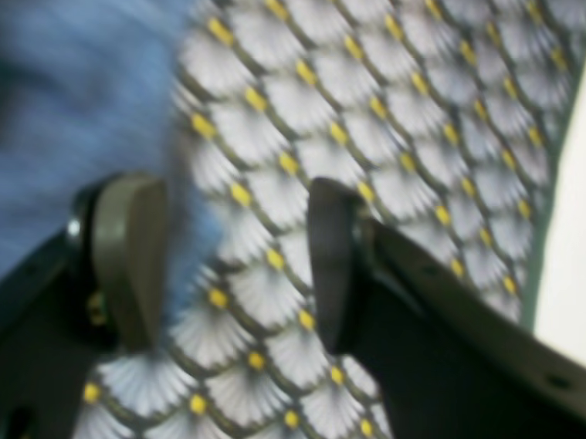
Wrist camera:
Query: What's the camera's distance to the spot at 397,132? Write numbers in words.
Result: twenty centimetres
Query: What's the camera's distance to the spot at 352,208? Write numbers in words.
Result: nine centimetres
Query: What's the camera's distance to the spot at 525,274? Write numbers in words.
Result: twenty-four centimetres
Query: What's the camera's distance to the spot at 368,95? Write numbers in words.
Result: nineteen centimetres
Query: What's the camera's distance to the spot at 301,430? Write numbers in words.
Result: sixteen centimetres
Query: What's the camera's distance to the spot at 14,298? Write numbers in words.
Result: seven centimetres
